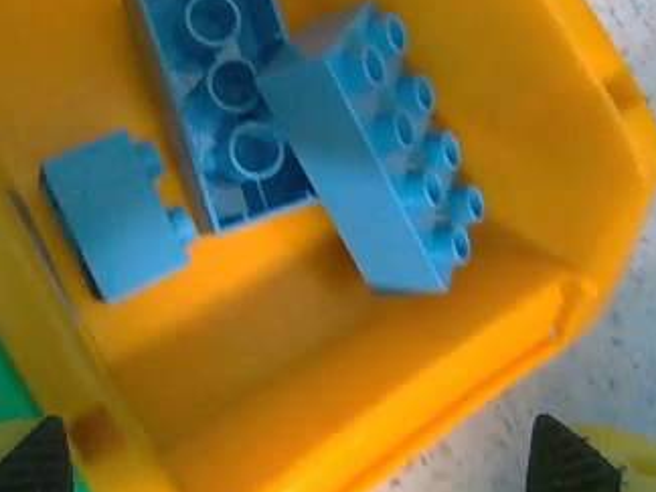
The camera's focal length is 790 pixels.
**If you stretched a string from the surface at (385,412) straight to the surface at (294,484), how long would it be, in cm?**
2.4 centimeters.

**How far back from the lens is the surface at (385,412), in cm?**
17.0 centimeters.

**Is the surface at (294,484) at less than 10 centimeters from the camera? (Y/N)**
N.

**what is distance between the surface at (331,75) and the surface at (189,88)
Use cm.**
3.8 centimeters.

**How far is the surface at (440,383) from the surface at (397,43), in cm?**
7.7 centimeters.

**Quick one: depth of the surface at (397,43), in cm?**
17.8 centimeters.

**If I'm looking through this camera, how far away is the surface at (5,162), in cm?**
18.2 centimeters.

**So is the surface at (331,75) further from the camera than 40 centimeters, would you say? (Y/N)**
N.

